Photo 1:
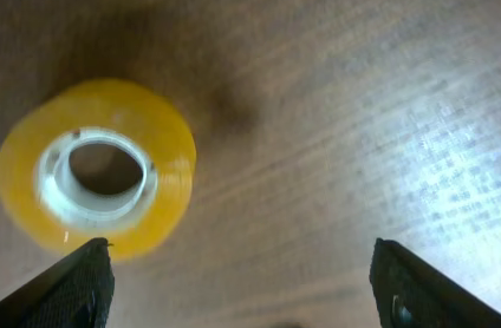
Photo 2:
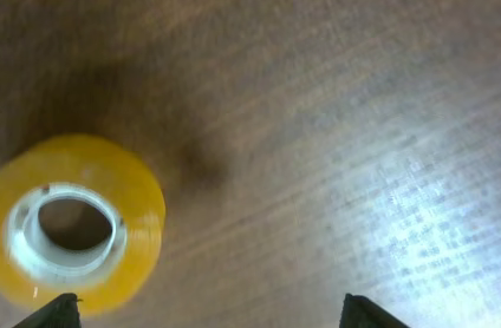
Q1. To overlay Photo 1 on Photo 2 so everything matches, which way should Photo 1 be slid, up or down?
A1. down

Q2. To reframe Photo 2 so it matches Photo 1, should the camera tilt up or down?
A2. down

